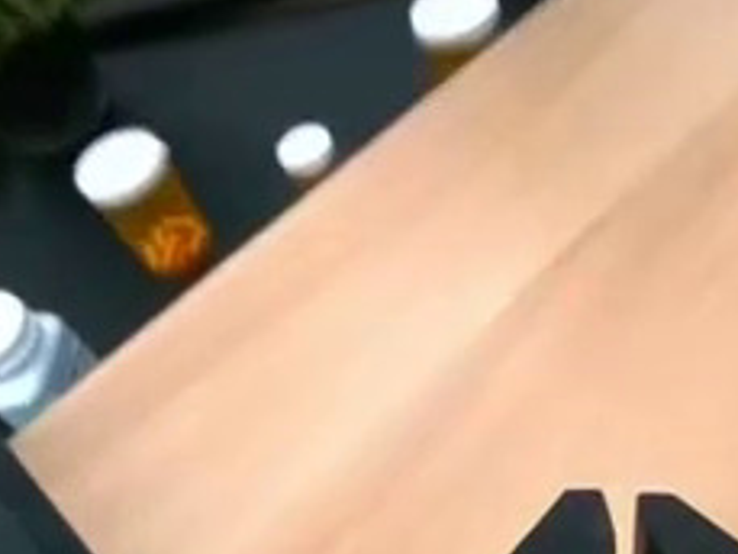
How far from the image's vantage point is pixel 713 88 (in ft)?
1.11

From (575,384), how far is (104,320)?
345 millimetres

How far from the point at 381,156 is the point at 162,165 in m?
0.20

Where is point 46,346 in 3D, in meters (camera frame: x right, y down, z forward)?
(-0.138, 0.031, 0.478)

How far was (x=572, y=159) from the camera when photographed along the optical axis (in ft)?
1.11

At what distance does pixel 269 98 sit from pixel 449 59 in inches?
5.52

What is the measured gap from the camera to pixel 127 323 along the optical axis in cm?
56.5

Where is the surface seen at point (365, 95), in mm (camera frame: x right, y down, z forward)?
(1, -104, 618)

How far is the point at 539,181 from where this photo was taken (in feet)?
1.10

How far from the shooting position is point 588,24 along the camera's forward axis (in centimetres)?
37.6

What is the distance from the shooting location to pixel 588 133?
34.4cm

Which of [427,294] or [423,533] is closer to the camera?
[423,533]

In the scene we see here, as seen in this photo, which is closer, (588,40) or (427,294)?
(427,294)

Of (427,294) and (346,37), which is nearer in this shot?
(427,294)

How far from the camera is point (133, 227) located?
551 millimetres

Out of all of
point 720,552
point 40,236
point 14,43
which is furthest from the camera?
point 40,236

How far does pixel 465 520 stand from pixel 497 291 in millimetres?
76

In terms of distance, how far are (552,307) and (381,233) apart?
0.221ft

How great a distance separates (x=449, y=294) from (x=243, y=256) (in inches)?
3.01

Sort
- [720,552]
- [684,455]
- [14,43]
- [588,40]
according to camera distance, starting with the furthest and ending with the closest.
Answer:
[14,43]
[588,40]
[684,455]
[720,552]

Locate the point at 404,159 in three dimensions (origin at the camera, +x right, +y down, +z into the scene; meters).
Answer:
(0.013, -0.039, 0.362)

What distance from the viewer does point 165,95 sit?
2.211ft

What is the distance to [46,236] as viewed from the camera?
2.052 feet
